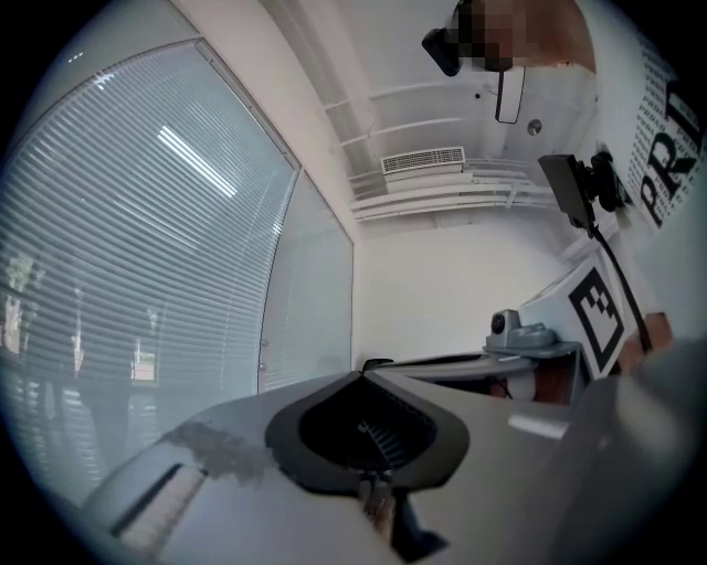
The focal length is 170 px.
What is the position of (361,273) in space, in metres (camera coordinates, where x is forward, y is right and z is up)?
(2.218, 0.066, 0.145)

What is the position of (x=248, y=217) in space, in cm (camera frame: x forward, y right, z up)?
(68.6, -52.2, 31.8)

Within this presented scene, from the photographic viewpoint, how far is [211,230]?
515mm

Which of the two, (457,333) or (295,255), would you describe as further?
(457,333)

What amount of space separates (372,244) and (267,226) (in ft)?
5.685

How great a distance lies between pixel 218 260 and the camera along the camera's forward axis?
0.546 m

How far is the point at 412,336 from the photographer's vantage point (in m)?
1.813

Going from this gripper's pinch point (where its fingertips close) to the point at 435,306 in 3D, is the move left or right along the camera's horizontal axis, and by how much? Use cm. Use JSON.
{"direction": "right", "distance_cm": 92.6}

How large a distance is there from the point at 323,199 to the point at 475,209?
2318 millimetres

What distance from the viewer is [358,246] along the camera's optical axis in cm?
226.9

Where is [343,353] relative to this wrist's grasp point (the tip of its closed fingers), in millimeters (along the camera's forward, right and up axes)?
(1438, -143, -628)

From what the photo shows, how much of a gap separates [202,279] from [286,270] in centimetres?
48.6

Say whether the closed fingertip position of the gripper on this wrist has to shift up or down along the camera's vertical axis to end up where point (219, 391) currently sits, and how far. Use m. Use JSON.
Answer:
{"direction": "down", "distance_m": 0.357}

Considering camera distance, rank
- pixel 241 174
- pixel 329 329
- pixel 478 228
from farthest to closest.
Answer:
pixel 478 228 > pixel 329 329 > pixel 241 174

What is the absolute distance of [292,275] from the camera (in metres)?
0.987

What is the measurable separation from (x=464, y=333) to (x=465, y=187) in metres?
1.780

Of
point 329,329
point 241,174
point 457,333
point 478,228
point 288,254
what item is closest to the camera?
point 241,174

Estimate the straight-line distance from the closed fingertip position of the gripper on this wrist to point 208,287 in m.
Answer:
0.687

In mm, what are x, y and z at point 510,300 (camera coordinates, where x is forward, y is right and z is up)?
(1611, 1888, -206)

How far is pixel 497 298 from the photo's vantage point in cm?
167.4

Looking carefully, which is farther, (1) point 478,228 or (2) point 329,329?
(1) point 478,228

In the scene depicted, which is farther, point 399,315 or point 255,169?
point 399,315

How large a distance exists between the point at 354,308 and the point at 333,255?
2.284 feet

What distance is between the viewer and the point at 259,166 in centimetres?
72.6

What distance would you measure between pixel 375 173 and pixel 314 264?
67.18 inches

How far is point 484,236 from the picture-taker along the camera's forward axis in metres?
1.977

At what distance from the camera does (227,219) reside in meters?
0.579
